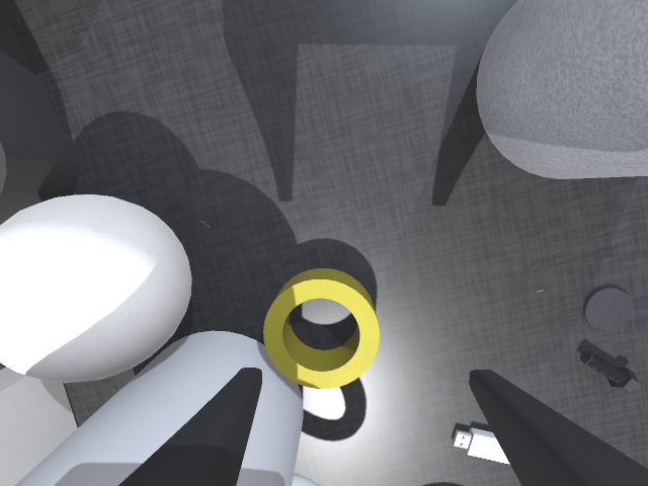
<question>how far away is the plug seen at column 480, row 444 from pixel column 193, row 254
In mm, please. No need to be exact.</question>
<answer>Approximately 160 mm</answer>
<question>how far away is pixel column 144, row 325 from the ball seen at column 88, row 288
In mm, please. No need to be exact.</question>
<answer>Approximately 21 mm</answer>
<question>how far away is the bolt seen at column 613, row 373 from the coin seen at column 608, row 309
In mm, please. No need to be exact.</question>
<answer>Approximately 28 mm</answer>
